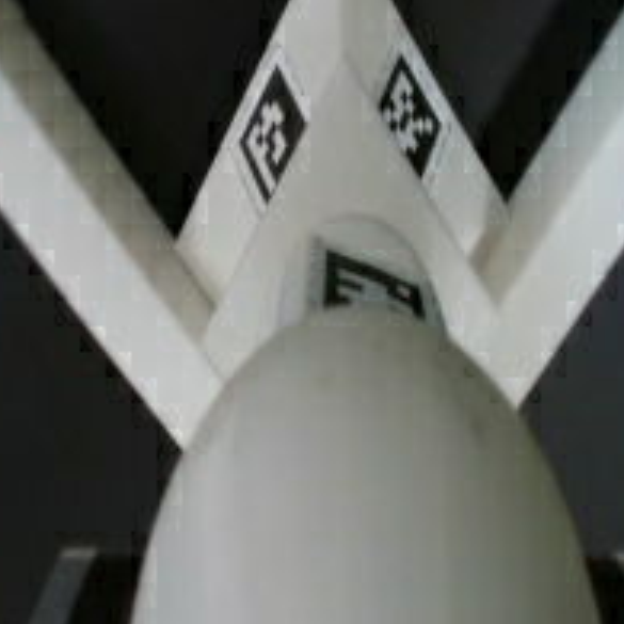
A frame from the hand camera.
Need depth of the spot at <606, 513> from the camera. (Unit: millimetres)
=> About 219 mm.
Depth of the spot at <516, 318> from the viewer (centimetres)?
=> About 16.7 cm.
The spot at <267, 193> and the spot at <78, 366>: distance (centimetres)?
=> About 9.2 cm.
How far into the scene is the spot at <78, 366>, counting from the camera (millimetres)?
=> About 205 mm.
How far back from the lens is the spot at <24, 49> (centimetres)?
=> About 17.0 cm.
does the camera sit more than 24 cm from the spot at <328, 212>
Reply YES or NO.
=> NO.
